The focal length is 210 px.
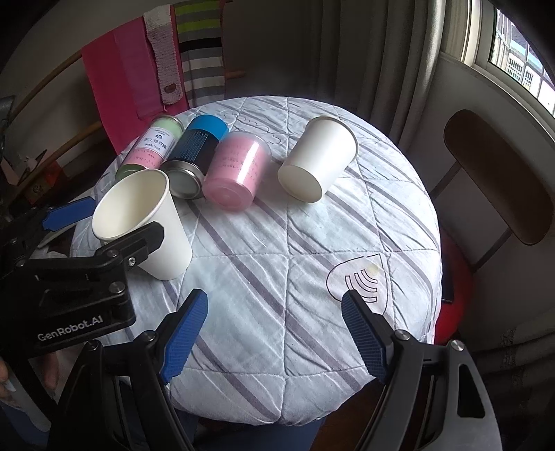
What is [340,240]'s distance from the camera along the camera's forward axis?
0.206m

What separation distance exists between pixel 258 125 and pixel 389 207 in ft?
0.827

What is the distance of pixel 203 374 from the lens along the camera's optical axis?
14.2 cm

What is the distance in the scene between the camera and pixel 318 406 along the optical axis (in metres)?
0.135

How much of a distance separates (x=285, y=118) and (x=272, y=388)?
39.8 cm

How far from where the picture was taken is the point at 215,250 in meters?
0.206

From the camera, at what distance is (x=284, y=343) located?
15.7 cm

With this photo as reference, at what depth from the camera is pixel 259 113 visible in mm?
363

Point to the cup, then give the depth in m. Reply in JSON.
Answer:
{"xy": [145, 219], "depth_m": 0.120}

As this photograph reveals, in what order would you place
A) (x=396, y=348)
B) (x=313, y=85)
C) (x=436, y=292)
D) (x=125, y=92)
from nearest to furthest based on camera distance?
(x=396, y=348) < (x=436, y=292) < (x=125, y=92) < (x=313, y=85)

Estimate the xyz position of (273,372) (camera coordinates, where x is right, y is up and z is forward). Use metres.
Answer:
(0.001, -0.106, 0.145)

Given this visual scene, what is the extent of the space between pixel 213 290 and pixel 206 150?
158 millimetres

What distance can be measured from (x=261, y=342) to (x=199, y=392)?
2.79 inches

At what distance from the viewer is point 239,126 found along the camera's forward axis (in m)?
0.336

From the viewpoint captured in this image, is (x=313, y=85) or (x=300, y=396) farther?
(x=313, y=85)

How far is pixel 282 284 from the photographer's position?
184 mm

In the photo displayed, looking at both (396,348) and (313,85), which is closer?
(396,348)

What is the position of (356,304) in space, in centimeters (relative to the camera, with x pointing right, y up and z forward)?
(4.1, -3.3, 9.7)
